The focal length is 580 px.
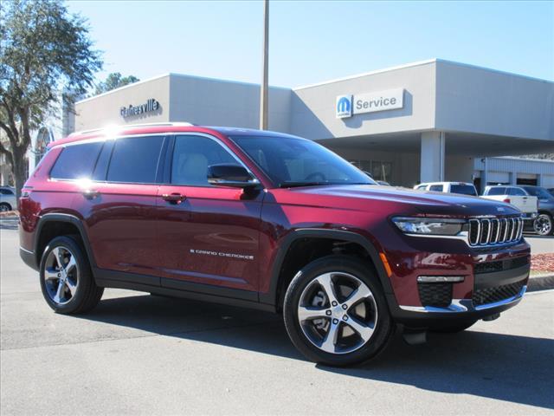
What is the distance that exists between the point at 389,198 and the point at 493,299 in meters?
1.07

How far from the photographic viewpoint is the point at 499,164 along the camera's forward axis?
161 feet

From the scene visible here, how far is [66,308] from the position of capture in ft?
20.2

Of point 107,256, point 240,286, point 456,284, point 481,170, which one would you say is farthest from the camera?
point 481,170

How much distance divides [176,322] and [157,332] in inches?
15.8

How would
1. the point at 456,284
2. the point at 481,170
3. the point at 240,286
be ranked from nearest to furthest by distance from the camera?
the point at 456,284, the point at 240,286, the point at 481,170

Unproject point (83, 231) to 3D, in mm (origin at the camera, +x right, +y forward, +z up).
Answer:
(-2004, 5969, -247)

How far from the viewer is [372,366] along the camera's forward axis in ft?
14.6

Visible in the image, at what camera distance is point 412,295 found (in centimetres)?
402

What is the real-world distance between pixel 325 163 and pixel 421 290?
6.15 ft

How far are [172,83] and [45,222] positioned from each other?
2297 centimetres

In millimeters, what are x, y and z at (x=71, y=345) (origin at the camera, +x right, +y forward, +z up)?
(-1824, 5113, -1217)

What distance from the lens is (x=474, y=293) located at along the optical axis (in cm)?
405

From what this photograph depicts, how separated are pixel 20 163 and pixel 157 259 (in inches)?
1121

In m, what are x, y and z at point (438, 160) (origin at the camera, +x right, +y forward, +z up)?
(7.20, 25.72, 2.11)

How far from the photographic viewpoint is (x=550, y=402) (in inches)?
147

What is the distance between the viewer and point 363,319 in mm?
4320

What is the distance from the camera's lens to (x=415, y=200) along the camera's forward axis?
4.23 meters

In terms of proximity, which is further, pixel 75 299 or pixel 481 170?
pixel 481 170

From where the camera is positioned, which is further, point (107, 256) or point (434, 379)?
point (107, 256)

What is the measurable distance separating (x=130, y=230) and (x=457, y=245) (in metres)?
3.07

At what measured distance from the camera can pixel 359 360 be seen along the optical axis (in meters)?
4.29
